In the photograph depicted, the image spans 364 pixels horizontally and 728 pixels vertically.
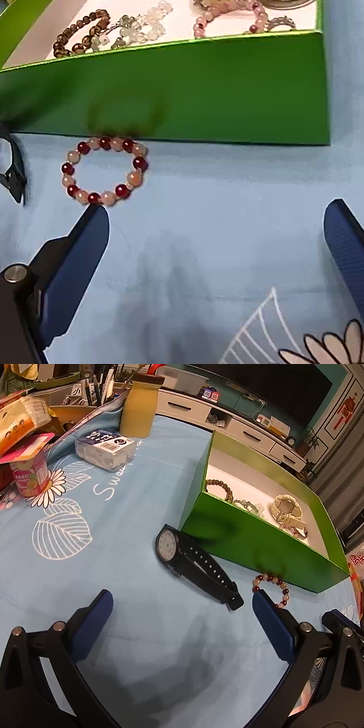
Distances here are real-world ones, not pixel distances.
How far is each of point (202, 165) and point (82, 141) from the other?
9.0 centimetres

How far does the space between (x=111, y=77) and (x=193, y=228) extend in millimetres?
84

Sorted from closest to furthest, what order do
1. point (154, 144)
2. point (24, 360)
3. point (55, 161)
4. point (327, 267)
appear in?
point (24, 360), point (327, 267), point (154, 144), point (55, 161)

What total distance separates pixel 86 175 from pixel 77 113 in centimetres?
4.0

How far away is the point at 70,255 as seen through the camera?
0.095 meters

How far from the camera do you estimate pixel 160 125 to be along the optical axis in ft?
0.582

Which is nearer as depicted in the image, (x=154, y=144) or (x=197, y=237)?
(x=197, y=237)

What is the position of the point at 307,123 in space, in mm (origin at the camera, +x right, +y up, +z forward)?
(57, 26, 139)

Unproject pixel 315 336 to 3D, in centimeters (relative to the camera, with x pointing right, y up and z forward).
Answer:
(5.3, -6.8, 12.0)

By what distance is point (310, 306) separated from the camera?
12.6 centimetres

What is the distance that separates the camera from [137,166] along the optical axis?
189mm

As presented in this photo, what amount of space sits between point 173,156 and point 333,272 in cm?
10.7

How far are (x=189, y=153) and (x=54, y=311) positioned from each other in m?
0.124

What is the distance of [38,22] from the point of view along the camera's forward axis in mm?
284

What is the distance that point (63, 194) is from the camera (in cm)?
20.9

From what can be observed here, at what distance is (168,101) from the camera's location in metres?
0.153

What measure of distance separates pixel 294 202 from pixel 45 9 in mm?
305

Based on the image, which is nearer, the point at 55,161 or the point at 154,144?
the point at 154,144

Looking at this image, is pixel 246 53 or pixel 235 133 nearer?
pixel 246 53

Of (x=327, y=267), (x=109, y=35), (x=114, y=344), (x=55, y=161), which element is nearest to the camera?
(x=327, y=267)

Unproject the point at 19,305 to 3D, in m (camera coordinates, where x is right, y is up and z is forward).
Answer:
(-0.042, -0.034, 0.074)

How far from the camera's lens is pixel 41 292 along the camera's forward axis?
0.259 ft

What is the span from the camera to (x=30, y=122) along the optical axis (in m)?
0.231
